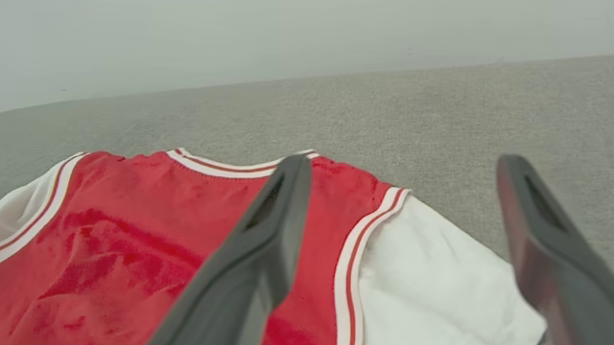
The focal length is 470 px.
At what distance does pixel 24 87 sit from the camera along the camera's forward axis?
0.966 m

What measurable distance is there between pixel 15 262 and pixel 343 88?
31.6 cm

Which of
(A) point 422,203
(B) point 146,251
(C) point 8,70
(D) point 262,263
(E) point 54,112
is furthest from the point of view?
(C) point 8,70

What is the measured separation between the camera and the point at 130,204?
381 mm

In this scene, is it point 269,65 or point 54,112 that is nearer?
point 54,112

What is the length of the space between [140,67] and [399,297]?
2.376 feet

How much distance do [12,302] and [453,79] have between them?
0.405 metres

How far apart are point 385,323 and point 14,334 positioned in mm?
206

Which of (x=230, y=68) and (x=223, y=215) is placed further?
(x=230, y=68)

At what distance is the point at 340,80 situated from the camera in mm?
518

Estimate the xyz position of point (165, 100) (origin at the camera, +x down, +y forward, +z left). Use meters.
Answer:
(-0.089, 0.601, 0.168)

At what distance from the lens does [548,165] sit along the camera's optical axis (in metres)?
0.315

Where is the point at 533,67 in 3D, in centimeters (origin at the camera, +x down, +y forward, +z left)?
(-10.8, 44.4, -23.1)

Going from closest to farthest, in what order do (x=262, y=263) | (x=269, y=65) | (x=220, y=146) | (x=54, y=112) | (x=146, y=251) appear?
(x=262, y=263)
(x=146, y=251)
(x=220, y=146)
(x=54, y=112)
(x=269, y=65)

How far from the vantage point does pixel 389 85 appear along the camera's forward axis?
1.568 feet

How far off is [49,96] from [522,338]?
37.83 inches

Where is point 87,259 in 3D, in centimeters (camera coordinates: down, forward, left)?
(5.7, 34.8, 14.5)

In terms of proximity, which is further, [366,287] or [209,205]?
[209,205]

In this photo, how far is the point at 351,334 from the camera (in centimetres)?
24.5

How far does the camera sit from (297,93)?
515mm

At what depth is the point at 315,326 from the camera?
0.265 metres

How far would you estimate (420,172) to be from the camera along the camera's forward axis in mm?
346

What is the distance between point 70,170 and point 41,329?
178mm
